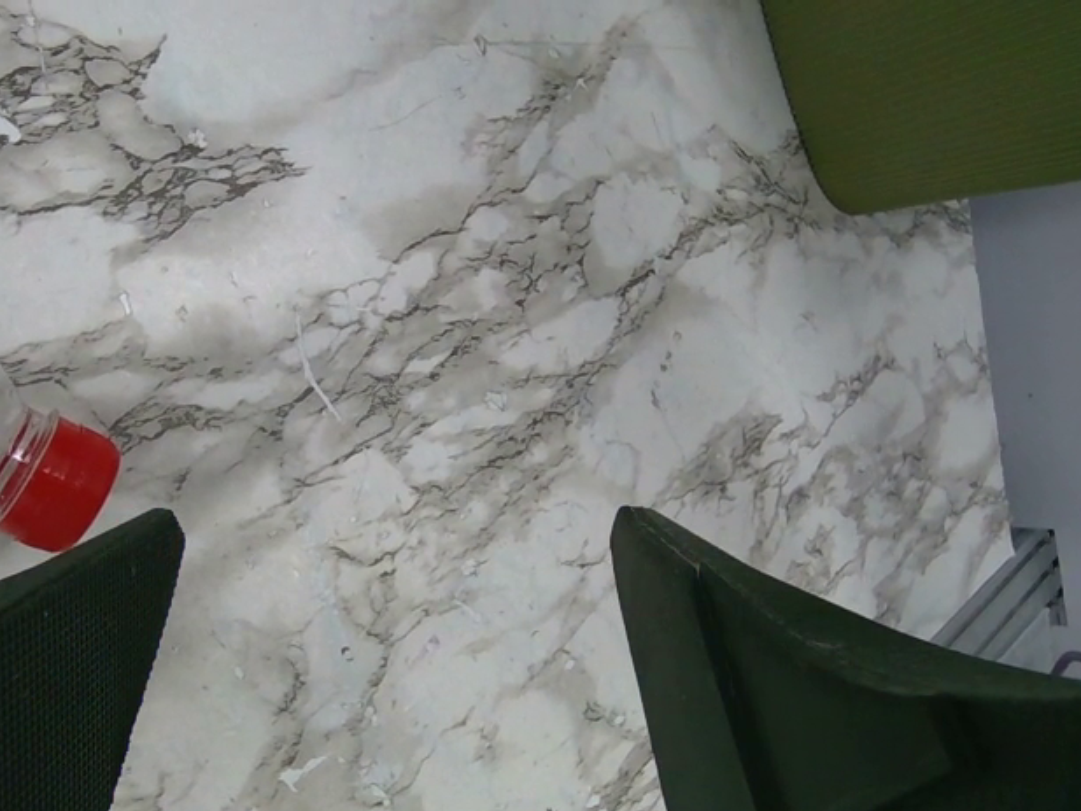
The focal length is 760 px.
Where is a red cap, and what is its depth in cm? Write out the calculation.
Location: (55, 507)
Opposite edges: (18, 541), (86, 428)
Apparent size = sqrt((86 - 18)^2 + (541 - 428)^2) = 132 px
True size: about 3.1 cm
Distance = focal length * true size / apparent size = 760 * 3.1 / 132 = 17.8 cm
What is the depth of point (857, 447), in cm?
48.0
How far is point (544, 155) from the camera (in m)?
0.328
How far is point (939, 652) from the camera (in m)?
0.080
